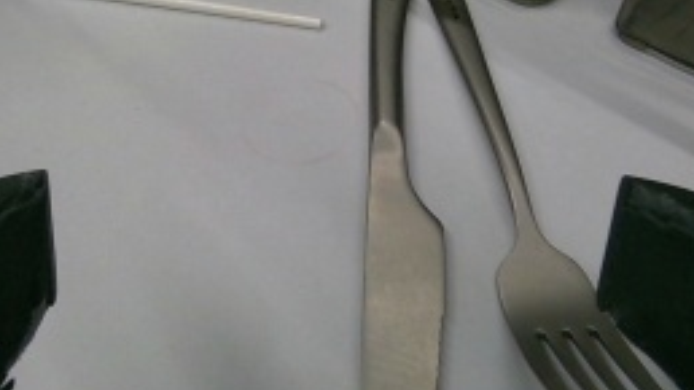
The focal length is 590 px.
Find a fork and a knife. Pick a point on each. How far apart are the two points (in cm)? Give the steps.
Fork: at (566, 332), depth ≈ 13.8 cm
Knife: at (402, 316), depth ≈ 14.5 cm
Gap in the image plane ≈ 3.7 cm
Depth gap = 14.5 − 13.8 = 0.7 cm
Distance = √(gap in the image plane² + depth gap²) = √(3.7² + 0.7²) = 3.8 cm
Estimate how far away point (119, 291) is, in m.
0.163
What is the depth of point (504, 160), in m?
0.171
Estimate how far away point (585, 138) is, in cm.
17.5
